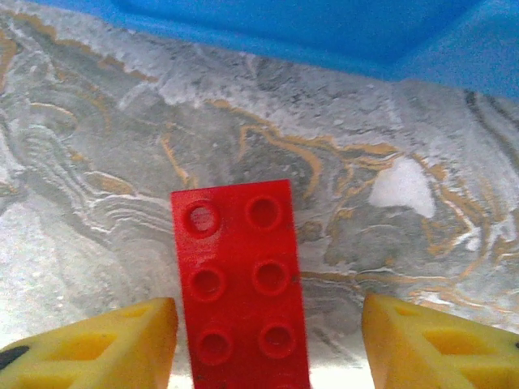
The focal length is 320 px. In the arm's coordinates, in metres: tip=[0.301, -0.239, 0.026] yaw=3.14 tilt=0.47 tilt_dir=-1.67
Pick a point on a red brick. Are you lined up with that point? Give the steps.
Red brick: pixel (239, 284)
Going straight down, the gripper lands at: (267, 314)
Error right in the picture ≈ -0.008 m
Error up in the picture ≈ 0.013 m
Picture right, in the arm's axes = (cos(yaw), sin(yaw)) = (cos(3.14), sin(3.14)) = (-1.000, 0.002)
Picture up, in the arm's axes = (-sin(yaw), cos(yaw)) = (-0.002, -1.000)
Move = error right · picture right + error up · picture up = -0.008 · (-1.000, 0.002) + 0.013 · (-0.002, -1.000) = (0.008, -0.013) m
Target = tip + move = (0.301, -0.239) + (0.008, -0.013) = (0.309, -0.252) m
Length of the move = √(0.008² + (-0.013)²) = 0.015 m
Lined up (within 0.02 m)? 0.015 < 0.02, so yes
